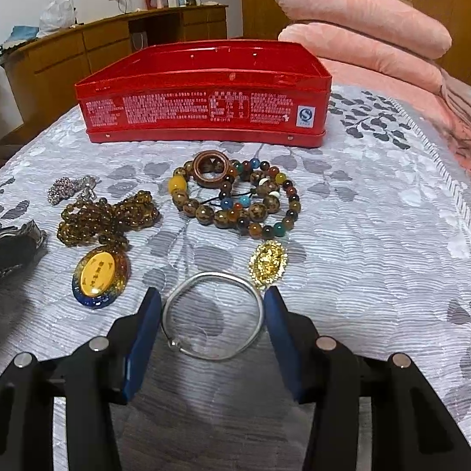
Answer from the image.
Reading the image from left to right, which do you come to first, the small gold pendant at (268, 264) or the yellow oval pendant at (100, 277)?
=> The yellow oval pendant.
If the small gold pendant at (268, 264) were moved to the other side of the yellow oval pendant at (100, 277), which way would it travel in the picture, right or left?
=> Left.
